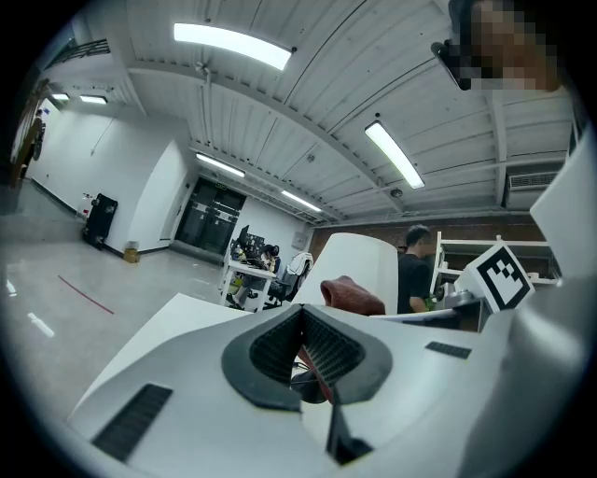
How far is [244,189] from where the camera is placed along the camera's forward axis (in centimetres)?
418.1

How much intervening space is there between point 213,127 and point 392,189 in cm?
362.6

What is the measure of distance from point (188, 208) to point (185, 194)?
513 millimetres

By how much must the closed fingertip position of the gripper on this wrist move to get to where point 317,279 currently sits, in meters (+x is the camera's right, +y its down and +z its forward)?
(0.023, 0.020, 0.126)

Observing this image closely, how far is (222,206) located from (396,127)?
4783 mm

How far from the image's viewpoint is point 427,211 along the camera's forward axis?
232.5 cm

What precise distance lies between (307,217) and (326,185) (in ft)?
5.976

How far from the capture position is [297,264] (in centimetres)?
224.5

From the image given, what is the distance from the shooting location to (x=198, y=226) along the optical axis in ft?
12.990

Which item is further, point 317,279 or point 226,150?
point 226,150

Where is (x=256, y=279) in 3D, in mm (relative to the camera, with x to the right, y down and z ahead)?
(-629, 621, 1953)

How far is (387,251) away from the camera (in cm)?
20.8

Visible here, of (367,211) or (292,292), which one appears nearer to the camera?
(292,292)

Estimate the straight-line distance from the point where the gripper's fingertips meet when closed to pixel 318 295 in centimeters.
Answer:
11.5

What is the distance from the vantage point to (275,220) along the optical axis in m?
4.629

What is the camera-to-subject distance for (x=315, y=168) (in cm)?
270.9

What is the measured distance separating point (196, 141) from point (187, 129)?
470 millimetres

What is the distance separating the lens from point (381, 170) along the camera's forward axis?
2.134 meters

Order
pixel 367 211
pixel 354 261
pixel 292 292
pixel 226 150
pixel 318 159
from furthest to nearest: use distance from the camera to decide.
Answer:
pixel 367 211, pixel 226 150, pixel 318 159, pixel 292 292, pixel 354 261

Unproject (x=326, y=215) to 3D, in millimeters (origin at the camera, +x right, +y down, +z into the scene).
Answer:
(928, -735, 4660)

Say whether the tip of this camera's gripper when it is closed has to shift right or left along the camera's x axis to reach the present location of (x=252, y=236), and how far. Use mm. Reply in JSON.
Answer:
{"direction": "left", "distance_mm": 614}

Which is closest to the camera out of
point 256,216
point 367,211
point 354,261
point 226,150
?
point 354,261

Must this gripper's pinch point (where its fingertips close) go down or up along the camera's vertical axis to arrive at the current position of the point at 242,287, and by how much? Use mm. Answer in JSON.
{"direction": "down", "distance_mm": 667}

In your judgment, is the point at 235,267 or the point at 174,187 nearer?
the point at 235,267

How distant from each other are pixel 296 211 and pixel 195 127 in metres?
3.672

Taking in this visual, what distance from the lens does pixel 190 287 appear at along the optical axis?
6.625 feet

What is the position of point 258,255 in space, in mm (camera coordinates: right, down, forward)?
(-496, 225, 1680)
